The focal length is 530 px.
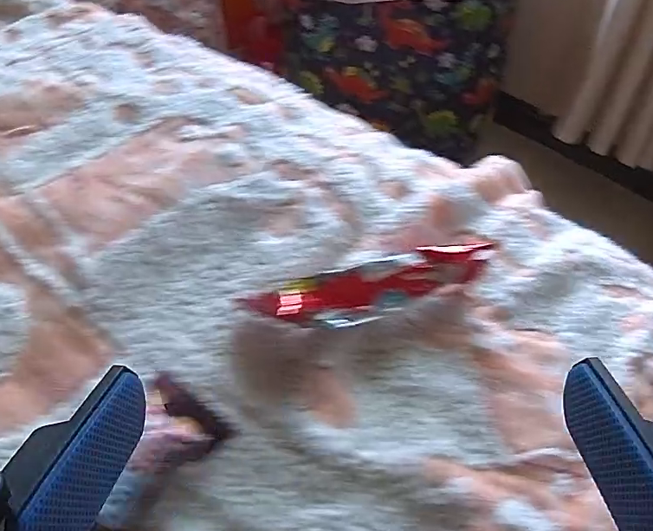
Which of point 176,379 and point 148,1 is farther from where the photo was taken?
point 148,1

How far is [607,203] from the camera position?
4.011ft

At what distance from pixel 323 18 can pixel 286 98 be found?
31.48 inches

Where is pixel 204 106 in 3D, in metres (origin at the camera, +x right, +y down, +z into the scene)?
(-0.071, -0.090, 0.292)

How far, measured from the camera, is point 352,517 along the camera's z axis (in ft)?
0.533

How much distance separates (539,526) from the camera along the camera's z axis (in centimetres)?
16.4

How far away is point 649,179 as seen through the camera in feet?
4.025

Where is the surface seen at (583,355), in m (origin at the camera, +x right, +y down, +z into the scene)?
(0.118, 0.043, 0.225)

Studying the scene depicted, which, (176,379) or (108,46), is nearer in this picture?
(176,379)

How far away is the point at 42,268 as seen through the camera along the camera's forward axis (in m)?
0.193

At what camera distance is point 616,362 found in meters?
0.224

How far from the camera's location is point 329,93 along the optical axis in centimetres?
112.7

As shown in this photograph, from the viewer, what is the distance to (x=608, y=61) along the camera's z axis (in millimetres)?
1017

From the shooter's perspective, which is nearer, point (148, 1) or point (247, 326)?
point (247, 326)

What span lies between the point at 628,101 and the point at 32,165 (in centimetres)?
122.7

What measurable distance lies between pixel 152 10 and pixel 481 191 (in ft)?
3.383
